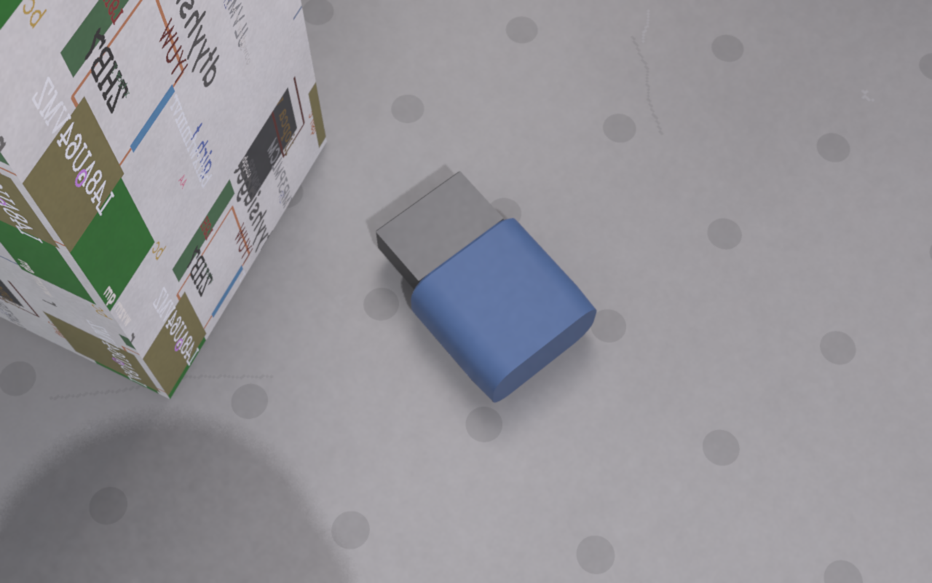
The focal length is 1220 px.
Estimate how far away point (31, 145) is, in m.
0.154
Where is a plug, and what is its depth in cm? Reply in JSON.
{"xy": [484, 286], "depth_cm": 23.2}
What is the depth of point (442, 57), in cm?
27.0
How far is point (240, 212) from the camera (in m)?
0.231
